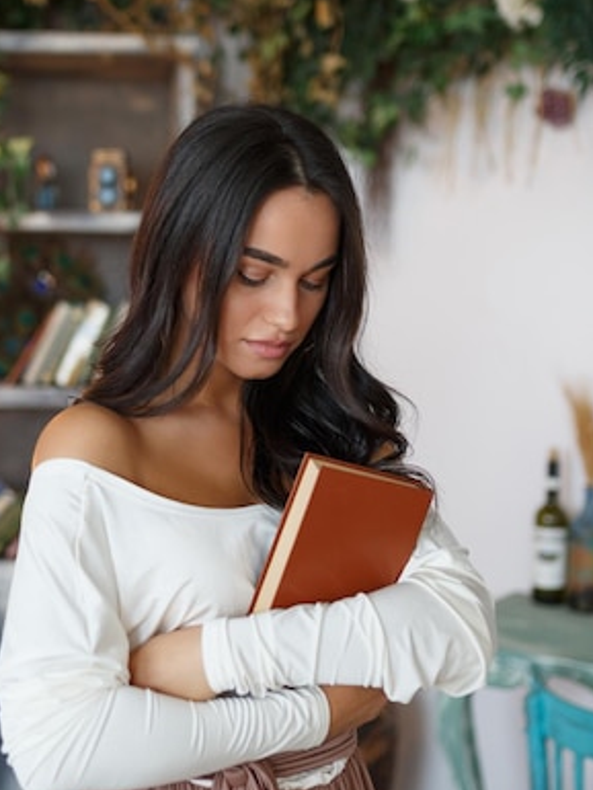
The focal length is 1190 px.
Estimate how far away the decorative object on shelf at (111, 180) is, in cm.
295.3
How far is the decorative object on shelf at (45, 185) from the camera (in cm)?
299.4
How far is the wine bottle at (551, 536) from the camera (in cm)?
259.6
